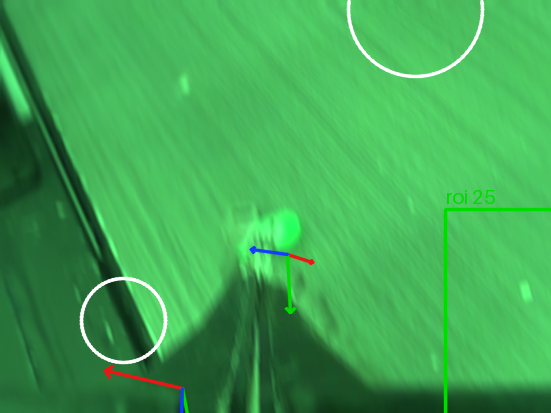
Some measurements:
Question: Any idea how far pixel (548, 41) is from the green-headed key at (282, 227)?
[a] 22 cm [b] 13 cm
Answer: a

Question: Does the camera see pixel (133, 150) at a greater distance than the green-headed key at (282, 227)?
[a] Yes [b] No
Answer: a

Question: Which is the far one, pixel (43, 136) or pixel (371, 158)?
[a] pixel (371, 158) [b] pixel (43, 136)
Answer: b

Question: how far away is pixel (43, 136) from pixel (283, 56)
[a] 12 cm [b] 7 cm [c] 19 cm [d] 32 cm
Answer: c

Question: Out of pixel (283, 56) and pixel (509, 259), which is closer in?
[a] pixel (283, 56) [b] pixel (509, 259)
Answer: b

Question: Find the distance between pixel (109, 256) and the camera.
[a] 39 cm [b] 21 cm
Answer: a

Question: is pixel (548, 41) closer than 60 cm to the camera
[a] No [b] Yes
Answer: b

